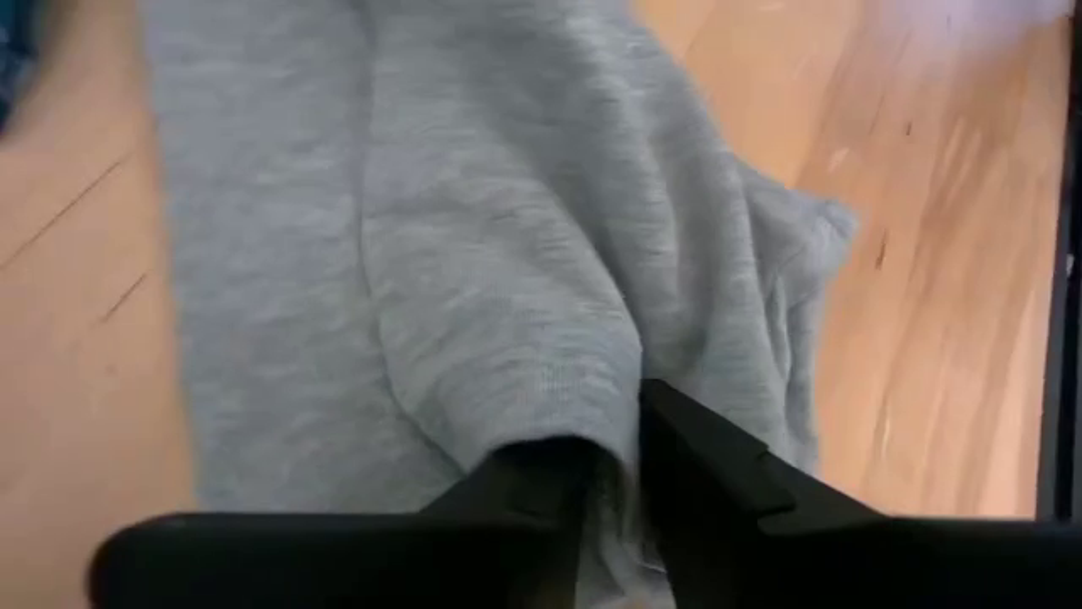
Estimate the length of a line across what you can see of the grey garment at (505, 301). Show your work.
Actual span ≈ 13.5 cm
Edge pixels: (180, 301), (820, 301)
Apparent span = 820 − 180 = 640 px
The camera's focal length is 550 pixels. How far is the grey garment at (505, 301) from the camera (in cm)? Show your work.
Depth = focal length × actual span ÷ apparent span = 550 × 13.5 ÷ 640 = 11.6 cm
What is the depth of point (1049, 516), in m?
0.14
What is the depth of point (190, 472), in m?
0.09
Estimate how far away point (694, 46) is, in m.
0.15
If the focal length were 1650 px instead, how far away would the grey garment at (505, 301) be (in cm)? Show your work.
Depth = focal length × actual span ÷ apparent span = 1650 × 13.5 ÷ 640 = 34.8 cm
